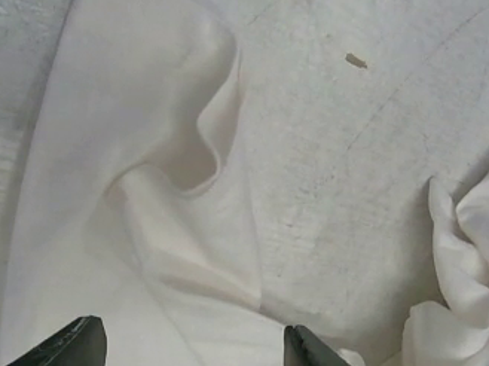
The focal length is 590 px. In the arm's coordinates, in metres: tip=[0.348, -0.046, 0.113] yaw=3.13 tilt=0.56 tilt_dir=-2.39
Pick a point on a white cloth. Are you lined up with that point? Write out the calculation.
White cloth: at (135, 235)
Going straight down, the gripper lands at: (97, 199)
Error right in the picture ≈ 0.015 m
Error up in the picture ≈ -0.019 m
Picture right, in the arm's axes = (cos(yaw), sin(yaw)) = (cos(3.13), sin(3.13)) = (-1.000, 0.012)
Picture up, in the arm's axes = (-sin(yaw), cos(yaw)) = (-0.012, -1.000)
Move = error right * picture right + error up * picture up = 0.015 * (-1.000, 0.012) + (-0.019) * (-0.012, -1.000) = (-0.015, 0.019) m
Target = tip + move = (0.348, -0.046) + (-0.015, 0.019) = (0.333, -0.027) m
Length of the move = sqrt((-0.015)^2 + 0.019^2) = 0.024 m
Lined up (within 0.02 m)? 0.024 >= 0.02, so no
